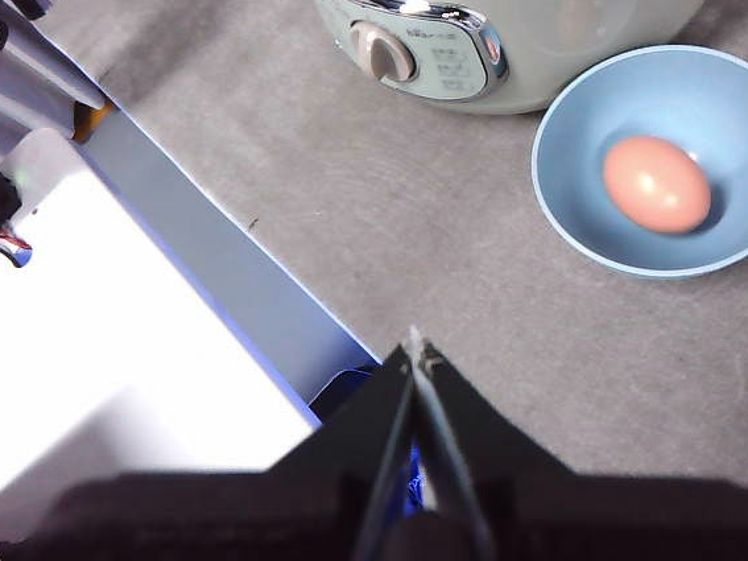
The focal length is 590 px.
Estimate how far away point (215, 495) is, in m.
0.055
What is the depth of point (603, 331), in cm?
31.7
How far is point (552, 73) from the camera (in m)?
0.317
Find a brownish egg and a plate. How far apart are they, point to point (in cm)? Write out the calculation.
Brownish egg: at (657, 184), depth ≈ 29.8 cm
Plate: at (571, 199), depth ≈ 32.0 cm
Offset across the image ≈ 3.7 cm
Depth offset = 32.0 - 29.8 = 2.2 cm
Distance = √(offset across the image² + depth offset²) = √(3.7² + 2.2²) = 4.3 cm
